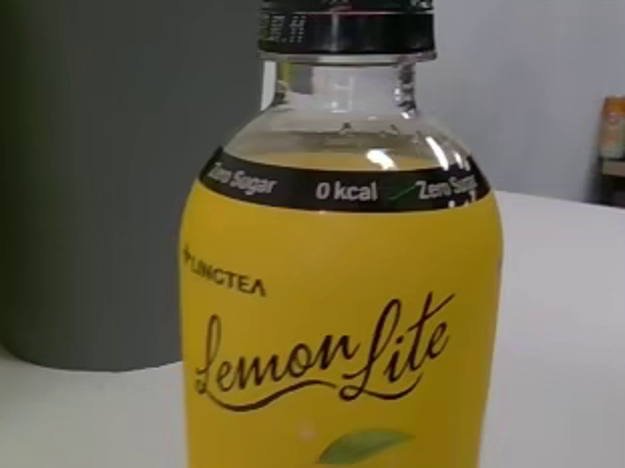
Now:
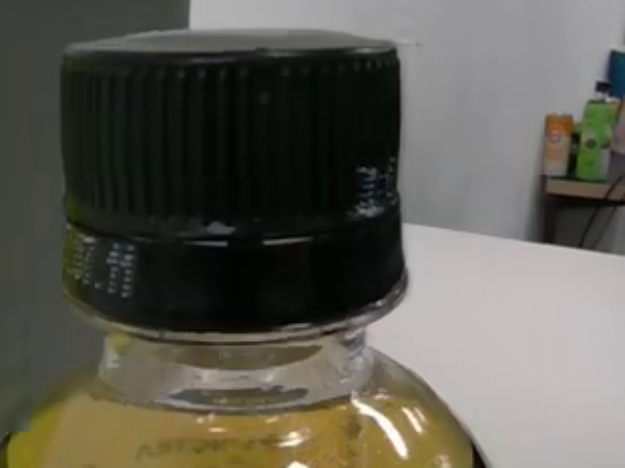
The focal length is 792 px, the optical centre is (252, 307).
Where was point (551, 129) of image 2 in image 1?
[609, 111]
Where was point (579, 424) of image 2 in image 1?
[601, 339]
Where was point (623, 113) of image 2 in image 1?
out of view
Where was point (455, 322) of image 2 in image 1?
hidden
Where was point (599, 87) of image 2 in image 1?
out of view
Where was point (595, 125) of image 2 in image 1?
out of view
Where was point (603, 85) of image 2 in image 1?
out of view
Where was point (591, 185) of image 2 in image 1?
out of view
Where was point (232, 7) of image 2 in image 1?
out of view
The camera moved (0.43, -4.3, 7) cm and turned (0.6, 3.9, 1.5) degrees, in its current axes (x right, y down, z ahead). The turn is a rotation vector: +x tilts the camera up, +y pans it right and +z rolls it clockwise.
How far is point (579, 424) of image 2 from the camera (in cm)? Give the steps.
In image 1: (601, 339)
Lens distortion: small
Without the rotation = (601, 339) rotated by (-0.6, -3.9, -1.5) degrees = (539, 338)
Parallax in y = 338 - 424 = -86 px
Pixels from centre = 338 - 307 = 31 px
Depth = (focal length * move down - pixels from centre * move ahead) / parallax = (792 * (-4.3) - 31 * 7) / (-86) = (-3405.6 - 217) / (-86) = -3622.6 / (-86) = 42.1 cm
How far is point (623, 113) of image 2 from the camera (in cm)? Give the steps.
In image 1: out of view, so can't triangulate
Depth ~ 185.5 cm
